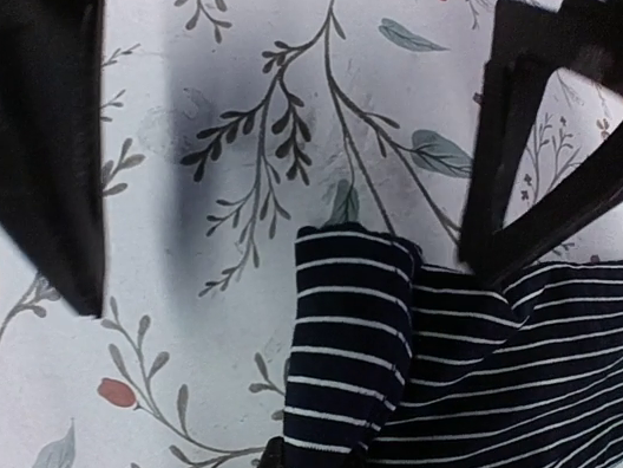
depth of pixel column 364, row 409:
7.9 centimeters
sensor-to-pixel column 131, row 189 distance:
10.0 centimeters
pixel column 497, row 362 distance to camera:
11.2 centimeters
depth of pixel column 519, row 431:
10.8 centimeters
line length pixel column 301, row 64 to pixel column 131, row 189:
6.3 centimeters
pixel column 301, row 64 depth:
11.6 centimeters
